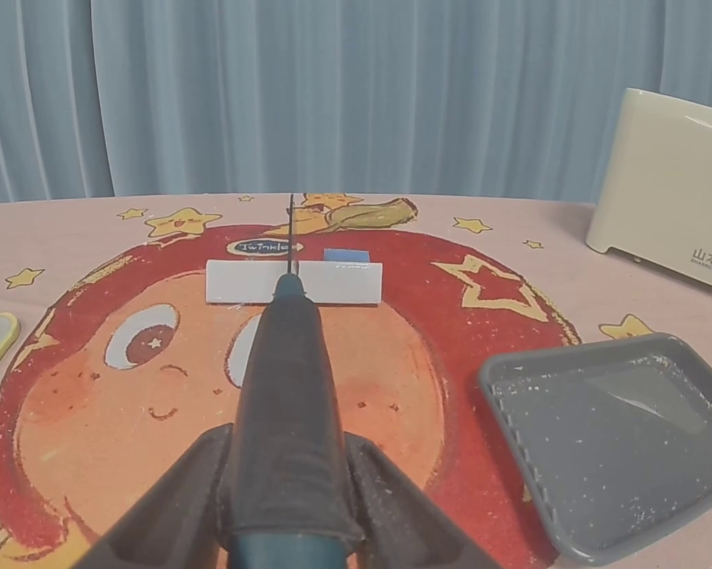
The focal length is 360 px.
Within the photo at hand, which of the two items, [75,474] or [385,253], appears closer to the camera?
[75,474]

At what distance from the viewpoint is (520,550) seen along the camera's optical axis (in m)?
0.11

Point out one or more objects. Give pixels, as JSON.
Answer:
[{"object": "dark plate", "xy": [621, 438]}]

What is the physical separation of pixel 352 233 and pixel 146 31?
0.85m

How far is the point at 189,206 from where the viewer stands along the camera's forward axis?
386 millimetres

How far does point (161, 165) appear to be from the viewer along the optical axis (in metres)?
0.85

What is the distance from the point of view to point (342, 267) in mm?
231

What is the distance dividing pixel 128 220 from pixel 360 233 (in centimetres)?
25.8

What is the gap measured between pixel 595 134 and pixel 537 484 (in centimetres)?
108.7

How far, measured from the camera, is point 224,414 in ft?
0.51

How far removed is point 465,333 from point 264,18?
844 mm

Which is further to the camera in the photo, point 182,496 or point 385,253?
point 385,253

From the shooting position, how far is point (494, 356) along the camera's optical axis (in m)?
0.18

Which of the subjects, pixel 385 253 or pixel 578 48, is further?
pixel 578 48

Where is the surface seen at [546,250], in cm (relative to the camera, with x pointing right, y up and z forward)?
(18.3, 2.9, 32.9)

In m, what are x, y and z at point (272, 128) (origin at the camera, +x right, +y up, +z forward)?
(-0.202, 0.396, 0.833)

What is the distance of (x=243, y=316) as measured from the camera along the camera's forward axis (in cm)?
21.9

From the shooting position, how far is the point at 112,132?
0.74 meters
